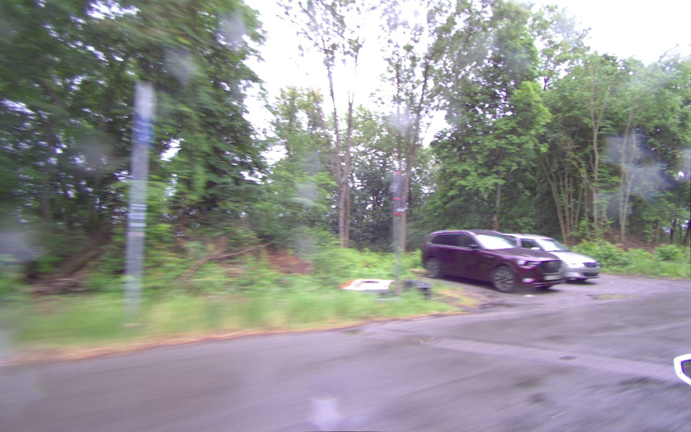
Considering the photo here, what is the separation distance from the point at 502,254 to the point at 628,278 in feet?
21.9

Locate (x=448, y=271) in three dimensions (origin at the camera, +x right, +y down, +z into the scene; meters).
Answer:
(3.42, 1.74, 12.03)

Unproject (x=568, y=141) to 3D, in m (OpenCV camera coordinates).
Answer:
(17.51, -5.91, 28.14)

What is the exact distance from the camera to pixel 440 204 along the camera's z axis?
28.1 m

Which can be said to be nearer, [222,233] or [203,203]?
[222,233]

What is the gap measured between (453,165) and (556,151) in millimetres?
13057

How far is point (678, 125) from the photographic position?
76.9ft

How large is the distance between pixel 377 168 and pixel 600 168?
21903 millimetres

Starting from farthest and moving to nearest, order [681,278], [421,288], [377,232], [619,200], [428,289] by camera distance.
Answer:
[377,232] > [619,200] > [681,278] > [428,289] > [421,288]

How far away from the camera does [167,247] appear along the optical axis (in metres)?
10.9

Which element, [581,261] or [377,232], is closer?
[581,261]

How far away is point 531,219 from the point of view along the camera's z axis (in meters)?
31.1

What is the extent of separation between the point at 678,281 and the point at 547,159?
18.2 m

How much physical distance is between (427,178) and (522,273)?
30.9 m

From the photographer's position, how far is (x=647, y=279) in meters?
12.6

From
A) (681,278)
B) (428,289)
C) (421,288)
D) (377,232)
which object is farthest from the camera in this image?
(377,232)

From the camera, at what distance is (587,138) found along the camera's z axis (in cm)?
2562

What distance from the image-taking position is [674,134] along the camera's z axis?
23.3m

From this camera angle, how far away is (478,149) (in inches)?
948

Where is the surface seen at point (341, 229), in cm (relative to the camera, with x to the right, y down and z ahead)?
(-48, 78, 2597)

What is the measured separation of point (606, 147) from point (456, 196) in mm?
10702

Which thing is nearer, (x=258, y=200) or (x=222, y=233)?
(x=222, y=233)

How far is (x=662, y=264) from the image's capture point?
1496cm
